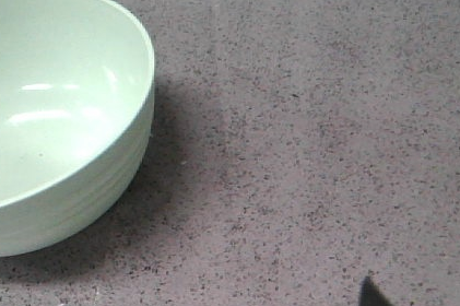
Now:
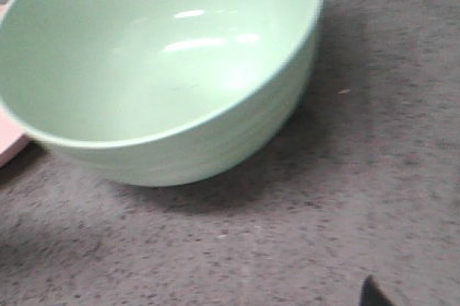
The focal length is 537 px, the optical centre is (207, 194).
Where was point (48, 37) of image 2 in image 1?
out of view
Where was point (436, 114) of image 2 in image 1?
[260, 183]
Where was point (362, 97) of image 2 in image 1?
[197, 168]
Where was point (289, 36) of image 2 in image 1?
[127, 112]
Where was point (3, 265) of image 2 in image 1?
out of view
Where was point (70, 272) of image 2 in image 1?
out of view
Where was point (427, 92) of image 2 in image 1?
[253, 164]
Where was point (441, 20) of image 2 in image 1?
[265, 102]
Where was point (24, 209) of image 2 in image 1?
out of view
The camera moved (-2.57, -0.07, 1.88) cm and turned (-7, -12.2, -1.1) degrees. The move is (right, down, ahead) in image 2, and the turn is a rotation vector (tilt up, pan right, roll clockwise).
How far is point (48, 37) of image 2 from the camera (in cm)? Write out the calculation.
Match in image 1: out of view, so can't triangulate
Depth ≈ 35.4 cm
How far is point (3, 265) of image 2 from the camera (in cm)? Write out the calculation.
Match in image 1: out of view, so can't triangulate
Depth ≈ 35.1 cm
